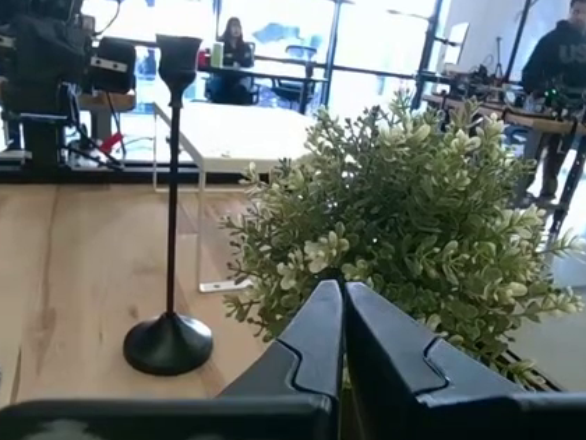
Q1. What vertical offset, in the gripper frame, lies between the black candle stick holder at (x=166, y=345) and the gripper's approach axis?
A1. Aligning the fingers with the black candle stick holder, as seen in the wrist camera, takes a vertical move of 14.9 centimeters down.

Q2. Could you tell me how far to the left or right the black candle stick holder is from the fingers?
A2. Relative to the jaws, the side-to-side position of the black candle stick holder is 12.0 centimeters to the left.

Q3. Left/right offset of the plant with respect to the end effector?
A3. In the left-right direction, the plant is displaced from the claw by 2.5 centimeters to the right.

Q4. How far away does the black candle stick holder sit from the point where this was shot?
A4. Along the camera's viewing axis, the black candle stick holder is 34.7 centimeters out.

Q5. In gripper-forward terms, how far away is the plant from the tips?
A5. The fingertips would come level with the plant after a forward move of 11.0 centimeters.

